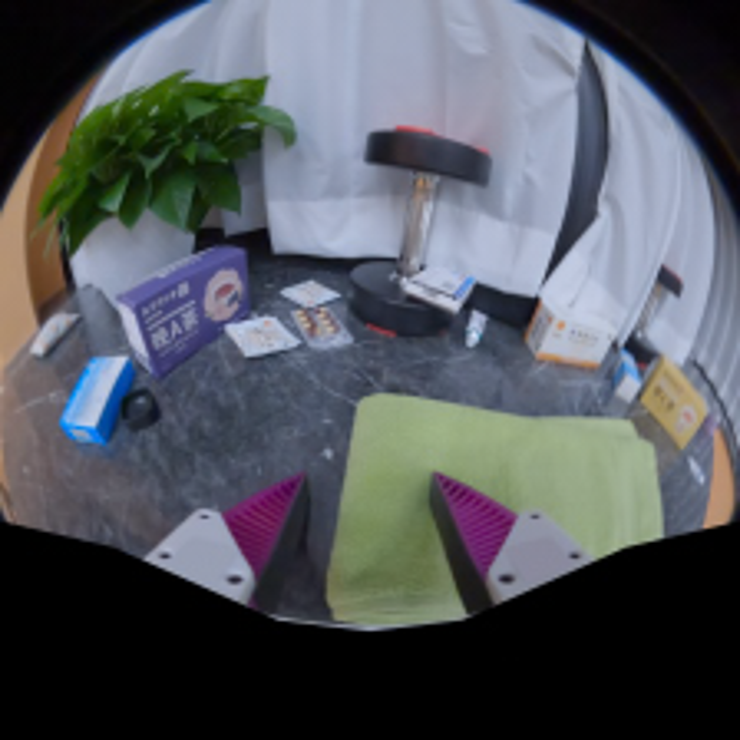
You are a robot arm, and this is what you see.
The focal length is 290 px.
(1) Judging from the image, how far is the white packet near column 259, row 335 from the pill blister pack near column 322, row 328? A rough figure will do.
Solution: Straight line: 3 inches.
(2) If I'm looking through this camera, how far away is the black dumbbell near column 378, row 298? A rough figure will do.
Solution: That's 14 inches.
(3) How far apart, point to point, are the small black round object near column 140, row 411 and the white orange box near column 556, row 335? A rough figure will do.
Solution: Looks like 21 inches.
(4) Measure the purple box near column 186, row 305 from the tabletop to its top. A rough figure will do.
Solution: It's 4 inches tall.
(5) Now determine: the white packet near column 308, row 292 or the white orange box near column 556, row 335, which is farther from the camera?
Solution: the white packet
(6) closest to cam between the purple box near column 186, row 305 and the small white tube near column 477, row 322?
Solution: It looks like the purple box is nearer.
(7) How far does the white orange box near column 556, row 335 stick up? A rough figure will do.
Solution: It stands 3 inches high.
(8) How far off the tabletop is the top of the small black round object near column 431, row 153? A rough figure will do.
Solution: Its top is 10 inches up.
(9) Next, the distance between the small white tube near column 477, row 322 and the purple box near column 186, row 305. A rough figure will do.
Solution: Best guess: 16 inches.
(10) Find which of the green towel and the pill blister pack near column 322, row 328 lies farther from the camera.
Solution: The more distant is the pill blister pack.
